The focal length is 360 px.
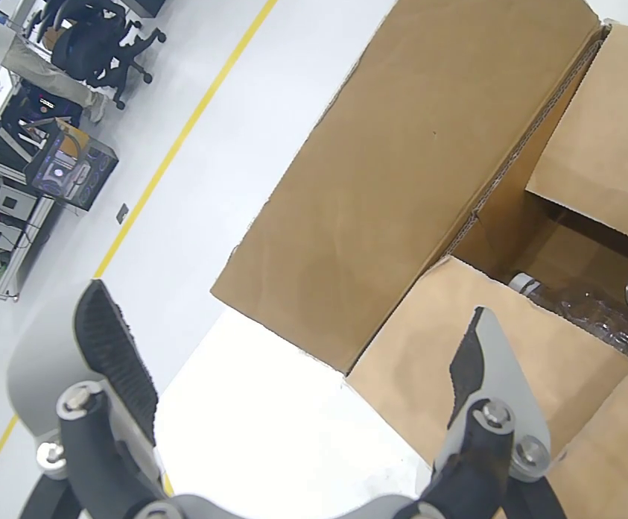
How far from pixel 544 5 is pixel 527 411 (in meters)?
0.28

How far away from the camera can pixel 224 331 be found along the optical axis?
22.61 inches

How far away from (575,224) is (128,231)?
218.9cm

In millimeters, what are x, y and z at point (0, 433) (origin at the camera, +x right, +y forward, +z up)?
(-2291, 2252, -1256)

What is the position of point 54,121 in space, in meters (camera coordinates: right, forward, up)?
(-1.707, 2.257, 0.915)

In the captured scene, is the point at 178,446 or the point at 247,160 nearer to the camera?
the point at 178,446

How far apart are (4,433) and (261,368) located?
2.94 metres

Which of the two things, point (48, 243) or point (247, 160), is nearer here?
point (247, 160)

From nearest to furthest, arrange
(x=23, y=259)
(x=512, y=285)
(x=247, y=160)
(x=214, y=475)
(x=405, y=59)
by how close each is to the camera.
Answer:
(x=405, y=59)
(x=512, y=285)
(x=214, y=475)
(x=247, y=160)
(x=23, y=259)

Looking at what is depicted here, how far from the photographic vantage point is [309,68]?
5.319 ft

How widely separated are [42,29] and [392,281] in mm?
3414

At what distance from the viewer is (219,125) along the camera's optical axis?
73.59 inches

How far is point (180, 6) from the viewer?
2.67 meters

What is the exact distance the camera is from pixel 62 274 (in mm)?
2391

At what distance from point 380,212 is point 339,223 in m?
0.03

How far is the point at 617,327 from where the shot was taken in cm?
29.0

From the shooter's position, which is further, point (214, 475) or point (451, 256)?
point (214, 475)

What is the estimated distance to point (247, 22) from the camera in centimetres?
205.6

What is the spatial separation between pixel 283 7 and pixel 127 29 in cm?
143.7

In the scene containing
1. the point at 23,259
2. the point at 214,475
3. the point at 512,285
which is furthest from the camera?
the point at 23,259

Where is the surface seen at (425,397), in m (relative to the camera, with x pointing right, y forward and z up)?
(0.073, 0.228, -0.090)

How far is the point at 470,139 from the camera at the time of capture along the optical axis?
0.25m

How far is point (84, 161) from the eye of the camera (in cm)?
233.5
